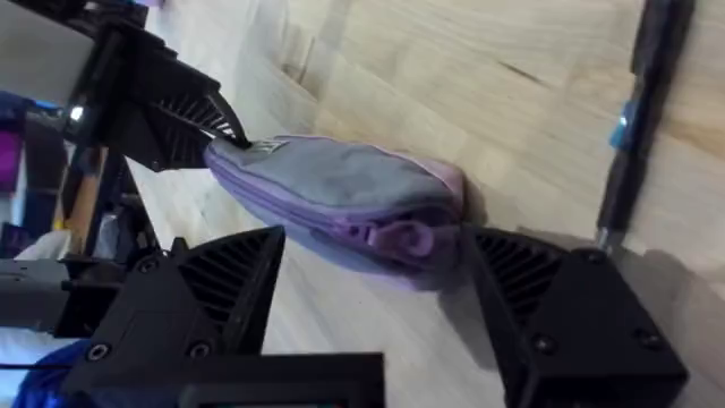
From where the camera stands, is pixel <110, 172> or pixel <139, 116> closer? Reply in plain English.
Comparing pixel <110, 172> with pixel <139, 116>, the nearer to the camera is pixel <139, 116>.
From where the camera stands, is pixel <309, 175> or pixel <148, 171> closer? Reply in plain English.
Comparing pixel <309, 175> with pixel <148, 171>, the nearer to the camera is pixel <309, 175>.
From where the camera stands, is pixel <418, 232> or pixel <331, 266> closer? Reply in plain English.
Comparing pixel <418, 232> with pixel <331, 266>, the nearer to the camera is pixel <418, 232>.
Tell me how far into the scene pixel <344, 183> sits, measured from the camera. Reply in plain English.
Pixel <344, 183> is at a depth of 23.6 centimeters.
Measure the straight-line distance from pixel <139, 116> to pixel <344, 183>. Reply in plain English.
The distance separating pixel <139, 116> and pixel <344, 183> is roughly 19.5 centimeters.
